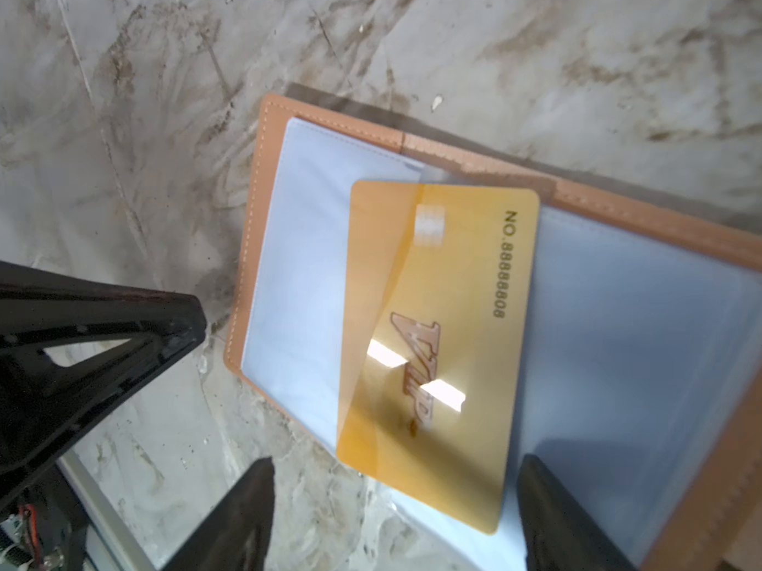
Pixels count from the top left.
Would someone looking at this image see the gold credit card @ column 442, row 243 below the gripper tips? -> no
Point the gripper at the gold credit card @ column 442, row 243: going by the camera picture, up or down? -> up
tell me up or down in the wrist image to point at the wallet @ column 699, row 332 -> up
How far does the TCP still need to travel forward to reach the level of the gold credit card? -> roughly 28 millimeters
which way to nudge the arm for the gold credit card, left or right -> right
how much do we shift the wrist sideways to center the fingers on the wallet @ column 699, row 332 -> right 62 millimeters
